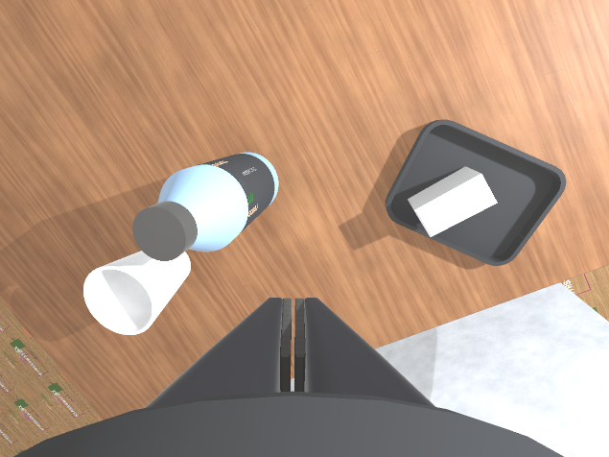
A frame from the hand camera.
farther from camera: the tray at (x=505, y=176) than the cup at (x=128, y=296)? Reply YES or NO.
NO
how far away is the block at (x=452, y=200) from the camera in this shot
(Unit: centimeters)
24.5 centimeters
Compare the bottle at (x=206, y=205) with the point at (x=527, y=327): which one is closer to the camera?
the bottle at (x=206, y=205)
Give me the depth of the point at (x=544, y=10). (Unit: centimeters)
23.6 centimeters
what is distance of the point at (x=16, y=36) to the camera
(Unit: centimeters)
30.2 centimeters
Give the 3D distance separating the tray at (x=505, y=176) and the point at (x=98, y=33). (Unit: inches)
14.7 inches
